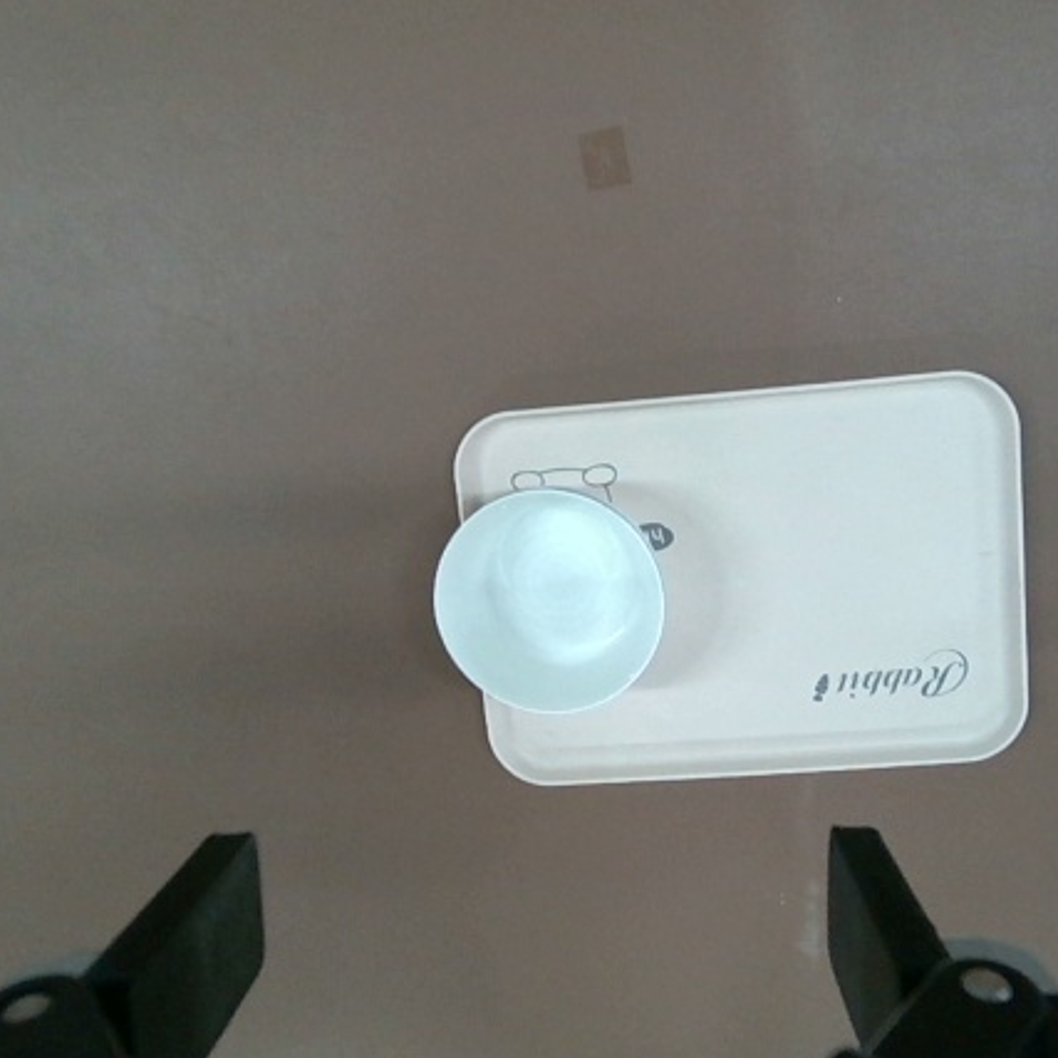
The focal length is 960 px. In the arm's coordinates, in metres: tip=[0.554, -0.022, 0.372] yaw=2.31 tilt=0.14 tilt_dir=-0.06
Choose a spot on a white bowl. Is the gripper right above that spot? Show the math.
White bowl: at (548, 583)
Where the gripper would land: (660, 470)
Offset right in the image: about -0.062 m
Offset up in the image: about -0.062 m
Image right, in the arm's axes = (cos(yaw), sin(yaw)) = (cos(2.31), sin(2.31)) = (-0.674, 0.739)
Image up, in the arm's axes = (-sin(yaw), cos(yaw)) = (-0.739, -0.674)
Move = offset right * image right + offset up * image up = -0.062 * (-0.674, 0.739) + (-0.062) * (-0.739, -0.674) = (0.088, -0.004) m
Target = tip + move = (0.554, -0.022) + (0.088, -0.004) = (0.642, -0.026) m
Distance to move = sqrt(0.088^2 + (-0.004)^2) = 0.088 m
Lined up (within 0.02 m)? 0.088 >= 0.02, so no
